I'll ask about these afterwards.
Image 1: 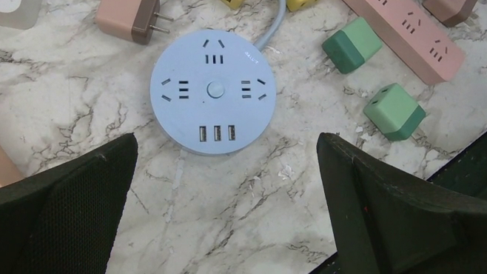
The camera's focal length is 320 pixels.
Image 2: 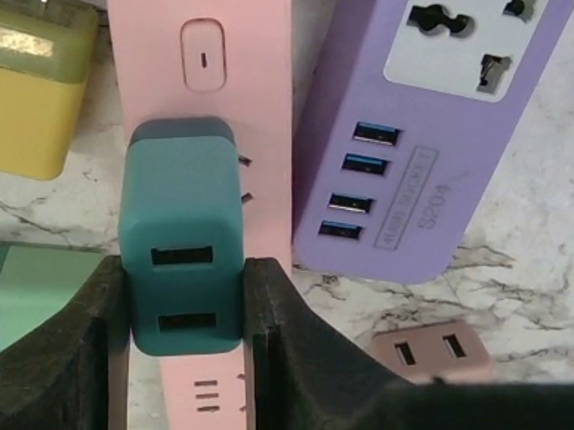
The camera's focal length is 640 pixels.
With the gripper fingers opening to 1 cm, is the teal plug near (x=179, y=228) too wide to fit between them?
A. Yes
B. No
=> A
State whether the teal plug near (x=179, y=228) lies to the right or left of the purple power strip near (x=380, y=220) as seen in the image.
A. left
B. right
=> A
